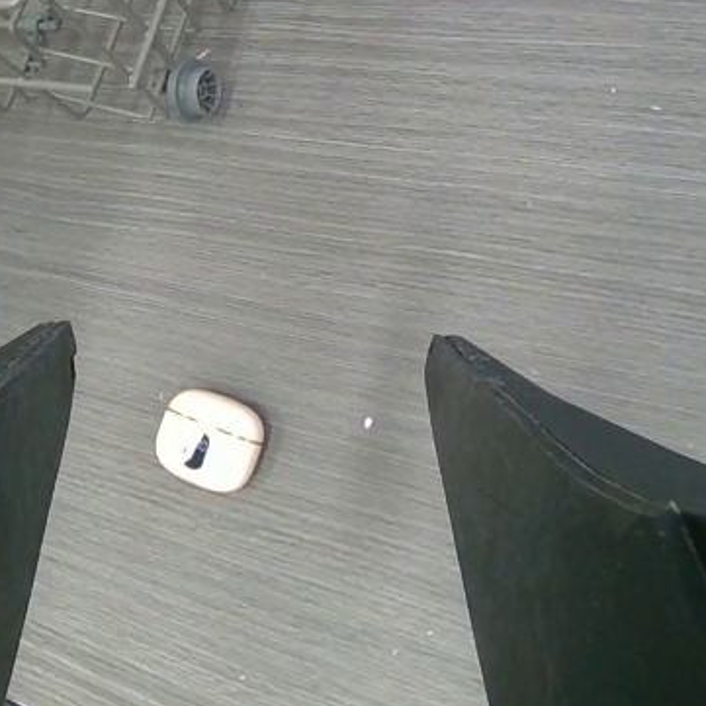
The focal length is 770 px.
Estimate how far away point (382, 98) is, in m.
0.414
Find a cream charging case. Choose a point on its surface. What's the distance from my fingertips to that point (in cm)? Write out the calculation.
Where the fingertips would meet: at (246, 355), depth ≈ 14.9 cm
Cream charging case: at (208, 444), depth ≈ 37.3 cm
Forward = object depth - fingertip depth = 37.3 - 14.9 = 22.4 cm
Right of the fingertips ≈ -2.3 cm
Down from the fingertips ≈ 7.1 cm
Total distance = √(forward² + right² + down²) = √(22.4² + (-2.3)² + 7.1²) = 23.6 cm
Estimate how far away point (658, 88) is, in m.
0.366
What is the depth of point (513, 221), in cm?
37.3
